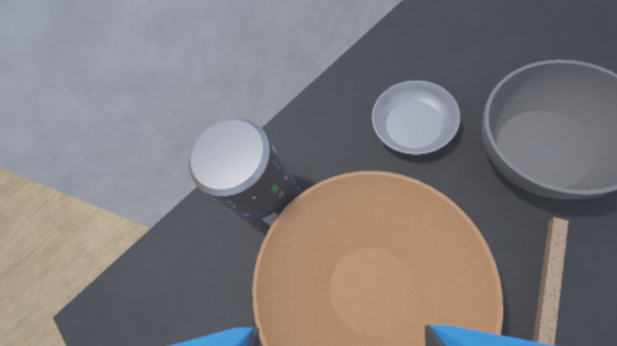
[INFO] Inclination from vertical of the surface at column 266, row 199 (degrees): 0
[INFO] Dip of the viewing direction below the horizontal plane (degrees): 65
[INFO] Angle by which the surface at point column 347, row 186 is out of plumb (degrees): 35
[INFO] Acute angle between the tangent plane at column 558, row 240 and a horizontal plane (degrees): 0
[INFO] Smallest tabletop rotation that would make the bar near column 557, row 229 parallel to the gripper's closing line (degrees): 69
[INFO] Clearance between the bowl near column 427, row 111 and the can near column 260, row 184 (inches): 4
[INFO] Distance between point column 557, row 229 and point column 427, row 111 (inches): 6
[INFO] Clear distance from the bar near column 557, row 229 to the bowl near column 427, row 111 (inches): 4
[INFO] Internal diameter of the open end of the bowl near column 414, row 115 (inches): 3
